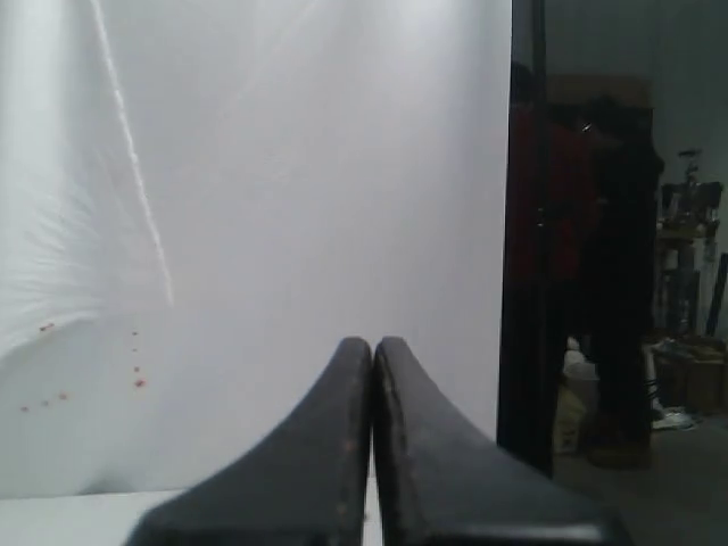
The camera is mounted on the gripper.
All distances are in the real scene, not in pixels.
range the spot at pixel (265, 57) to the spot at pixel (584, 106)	163.1 cm
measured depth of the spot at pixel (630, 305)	216.7 cm
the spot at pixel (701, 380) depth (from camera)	242.4 cm
